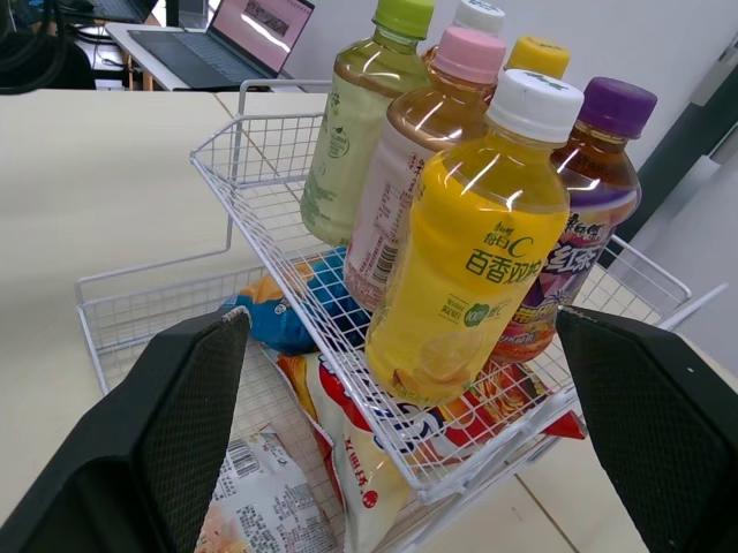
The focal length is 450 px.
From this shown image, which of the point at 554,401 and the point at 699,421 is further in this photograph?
the point at 554,401

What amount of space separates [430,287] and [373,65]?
0.135 metres

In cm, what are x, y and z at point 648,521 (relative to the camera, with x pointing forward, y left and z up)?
(7.1, -4.4, -3.9)

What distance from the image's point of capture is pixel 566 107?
0.152 metres

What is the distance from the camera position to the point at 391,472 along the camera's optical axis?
0.910 ft

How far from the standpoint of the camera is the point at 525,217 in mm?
161

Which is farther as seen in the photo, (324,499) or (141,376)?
(324,499)

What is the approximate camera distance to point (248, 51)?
3.347 ft

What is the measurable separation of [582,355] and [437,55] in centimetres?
16.8

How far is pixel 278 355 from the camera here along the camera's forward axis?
34.1 centimetres

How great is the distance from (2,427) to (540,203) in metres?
0.348

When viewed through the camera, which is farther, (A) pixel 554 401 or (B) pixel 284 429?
(B) pixel 284 429

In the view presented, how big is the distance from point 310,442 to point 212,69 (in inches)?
35.07

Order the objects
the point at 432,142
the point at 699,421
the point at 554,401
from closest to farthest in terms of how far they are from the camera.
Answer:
the point at 699,421 < the point at 554,401 < the point at 432,142

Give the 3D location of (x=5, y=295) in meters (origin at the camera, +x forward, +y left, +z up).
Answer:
(0.356, 0.294, -0.014)

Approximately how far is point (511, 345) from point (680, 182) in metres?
0.549

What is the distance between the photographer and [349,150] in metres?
0.264

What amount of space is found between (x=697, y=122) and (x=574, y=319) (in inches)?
26.17

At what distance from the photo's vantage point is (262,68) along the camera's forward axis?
1004mm

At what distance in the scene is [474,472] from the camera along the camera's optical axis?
18.3 centimetres

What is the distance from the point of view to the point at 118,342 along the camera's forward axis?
351 millimetres

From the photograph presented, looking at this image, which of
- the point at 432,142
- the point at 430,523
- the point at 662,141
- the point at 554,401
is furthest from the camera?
the point at 662,141

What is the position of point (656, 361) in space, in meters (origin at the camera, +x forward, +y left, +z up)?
(0.071, -0.045, -0.013)
